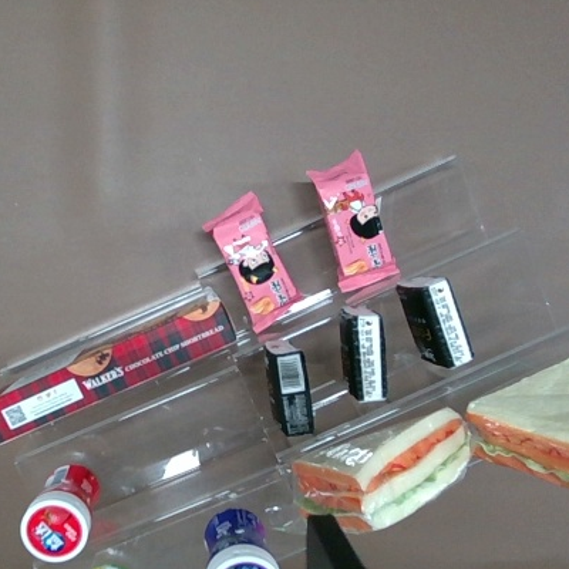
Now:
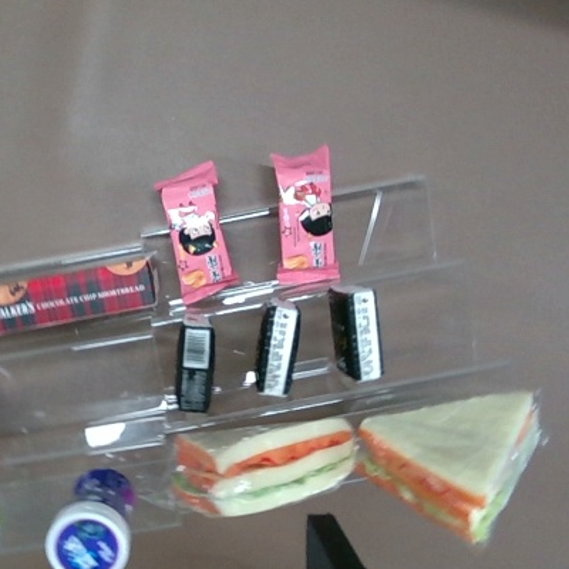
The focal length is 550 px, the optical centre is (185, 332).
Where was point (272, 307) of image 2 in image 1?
[353, 318]
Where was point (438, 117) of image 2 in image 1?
[452, 96]
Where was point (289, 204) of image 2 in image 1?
[336, 214]
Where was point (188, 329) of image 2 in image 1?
[278, 357]
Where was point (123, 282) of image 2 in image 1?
[202, 327]
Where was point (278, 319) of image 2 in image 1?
[361, 327]
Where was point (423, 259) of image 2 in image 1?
[470, 234]
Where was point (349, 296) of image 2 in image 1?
[424, 290]
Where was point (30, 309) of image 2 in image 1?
[119, 373]
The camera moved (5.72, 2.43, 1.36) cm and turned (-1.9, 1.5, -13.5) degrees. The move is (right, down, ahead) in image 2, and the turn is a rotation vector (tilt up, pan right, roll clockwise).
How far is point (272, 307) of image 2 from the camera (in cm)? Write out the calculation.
Same point in image 1: (353, 318)
Lens distortion: small
Corrected for the turn = (353, 318) rotated by (1.9, -1.5, 13.5) degrees = (338, 338)
Shift in x = 338 - 272 = 66 px
Pixels from centre = 338 - 185 = 153 px
Depth = (focal length · move right - pixels from centre · move ahead) / shift = (550 · 5.72 - 153 · 1.36) / 66 = (3146 - 208.08) / 66 = 2937.92 / 66 = 44.5 cm
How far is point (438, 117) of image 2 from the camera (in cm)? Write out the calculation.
Same point in image 1: (452, 96)
Lens distortion: small
Corrected for the turn = (452, 96) rotated by (1.9, -1.5, 13.5) degrees = (487, 145)
Shift in x = 487 - 438 = 49 px
Pixels from centre = 487 - 185 = 302 px
Depth = (focal length · move right - pixels from centre · move ahead) / shift = (550 · 5.72 - 302 · 1.36) / 49 = (3146 - 410.72) / 49 = 2735.28 / 49 = 55.8 cm
